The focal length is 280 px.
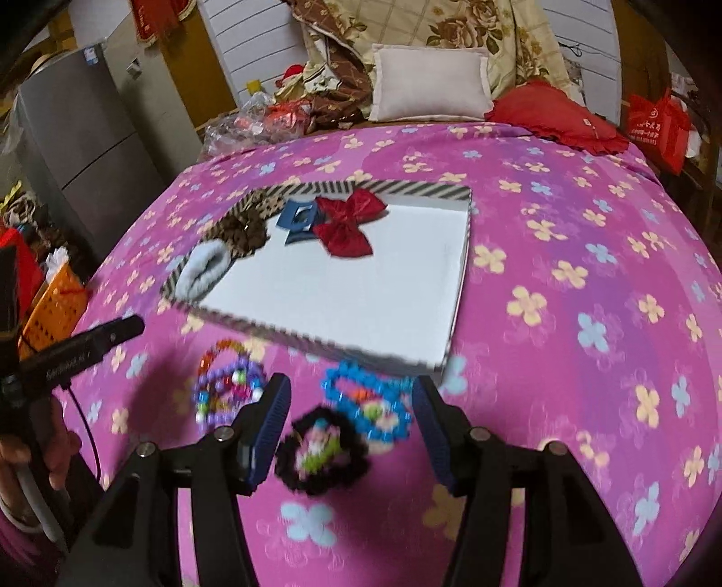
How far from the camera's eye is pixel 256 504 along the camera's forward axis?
0.507ft

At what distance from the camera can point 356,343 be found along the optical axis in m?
0.223

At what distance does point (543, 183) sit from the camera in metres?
0.313

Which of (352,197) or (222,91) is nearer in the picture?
(352,197)

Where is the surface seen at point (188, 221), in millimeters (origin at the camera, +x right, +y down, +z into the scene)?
(-346, -189, 503)

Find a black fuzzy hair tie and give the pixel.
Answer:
(323, 456)

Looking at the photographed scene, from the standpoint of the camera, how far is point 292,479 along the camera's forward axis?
157 millimetres

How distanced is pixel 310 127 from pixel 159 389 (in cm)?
91.5

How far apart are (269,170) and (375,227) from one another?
0.381 metres

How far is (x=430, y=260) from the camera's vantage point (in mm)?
260

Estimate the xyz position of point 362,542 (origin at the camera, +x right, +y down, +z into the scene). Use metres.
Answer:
(0.009, 0.146, 0.128)

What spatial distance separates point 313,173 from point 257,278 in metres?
0.247

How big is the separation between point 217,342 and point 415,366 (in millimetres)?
192

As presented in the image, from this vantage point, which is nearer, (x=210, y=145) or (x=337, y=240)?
(x=337, y=240)

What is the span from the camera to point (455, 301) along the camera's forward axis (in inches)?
8.77

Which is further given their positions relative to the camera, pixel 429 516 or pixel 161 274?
pixel 161 274

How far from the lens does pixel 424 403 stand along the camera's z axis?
0.323 feet

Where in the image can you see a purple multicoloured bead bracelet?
[228, 391]

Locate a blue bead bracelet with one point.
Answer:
(368, 400)

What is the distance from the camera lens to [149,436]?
0.205 m
